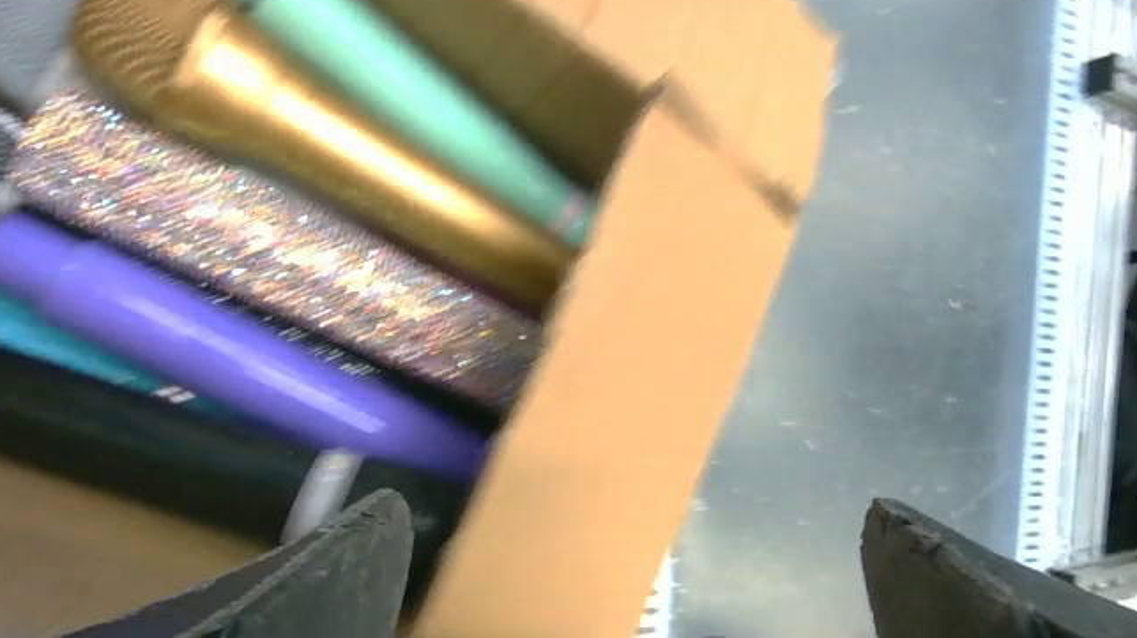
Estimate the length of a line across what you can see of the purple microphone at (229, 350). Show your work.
Actual size ≈ 2.8 cm
Edges: (207, 396), (245, 318)
Apparent size = √((245 - 207)² + (396 - 318)²) = 87 px
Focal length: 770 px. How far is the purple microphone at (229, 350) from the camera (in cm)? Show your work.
Distance = focal length · actual size / apparent size = 770 · 2.8 / 87 = 24.8 cm
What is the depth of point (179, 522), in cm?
24.4
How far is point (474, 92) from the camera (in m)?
0.28
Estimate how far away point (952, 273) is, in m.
0.55
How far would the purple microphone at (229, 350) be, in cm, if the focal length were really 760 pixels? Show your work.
Distance = focal length · actual size / apparent size = 760 · 2.8 / 87 = 24.5 cm
